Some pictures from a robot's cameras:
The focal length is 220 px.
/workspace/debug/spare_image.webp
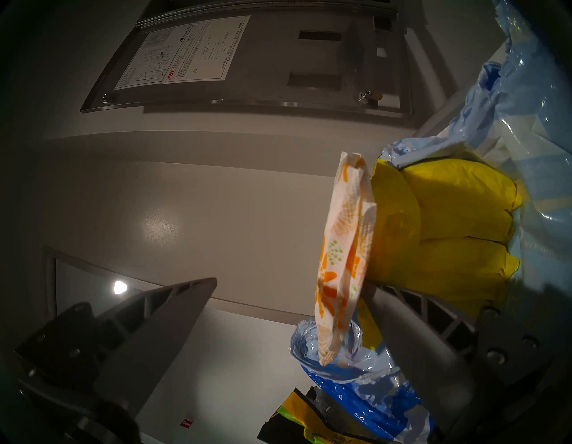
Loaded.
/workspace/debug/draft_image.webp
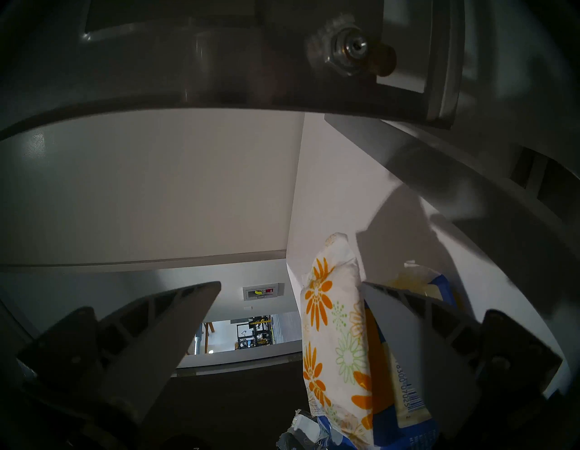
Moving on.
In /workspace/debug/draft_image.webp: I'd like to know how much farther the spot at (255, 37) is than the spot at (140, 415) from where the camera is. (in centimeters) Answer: 3 cm
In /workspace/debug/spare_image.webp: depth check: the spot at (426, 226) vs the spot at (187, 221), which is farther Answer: The spot at (187, 221)
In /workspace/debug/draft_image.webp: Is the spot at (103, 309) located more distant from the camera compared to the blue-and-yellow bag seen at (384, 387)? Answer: Yes
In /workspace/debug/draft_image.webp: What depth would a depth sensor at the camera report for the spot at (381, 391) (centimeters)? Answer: 10 cm
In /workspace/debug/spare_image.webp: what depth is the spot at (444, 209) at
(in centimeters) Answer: 12 cm
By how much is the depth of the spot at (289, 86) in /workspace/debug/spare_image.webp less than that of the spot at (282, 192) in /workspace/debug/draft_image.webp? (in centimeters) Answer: 20 cm
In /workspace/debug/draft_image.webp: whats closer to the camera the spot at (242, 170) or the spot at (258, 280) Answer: The spot at (242, 170)
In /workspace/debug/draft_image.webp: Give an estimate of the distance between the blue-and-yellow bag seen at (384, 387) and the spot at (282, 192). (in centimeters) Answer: 48 cm
